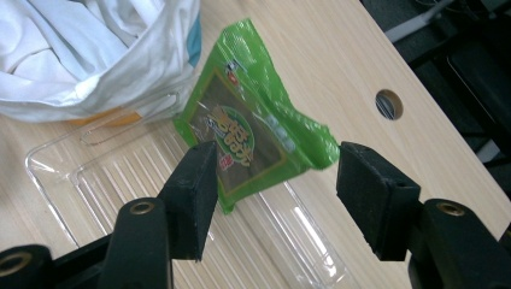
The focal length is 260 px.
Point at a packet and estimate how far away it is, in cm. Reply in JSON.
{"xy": [240, 113], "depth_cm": 19.8}
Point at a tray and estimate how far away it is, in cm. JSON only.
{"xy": [105, 165], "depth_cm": 26.1}
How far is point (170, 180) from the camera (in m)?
0.074
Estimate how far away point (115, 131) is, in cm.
27.1
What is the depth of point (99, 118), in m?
0.242
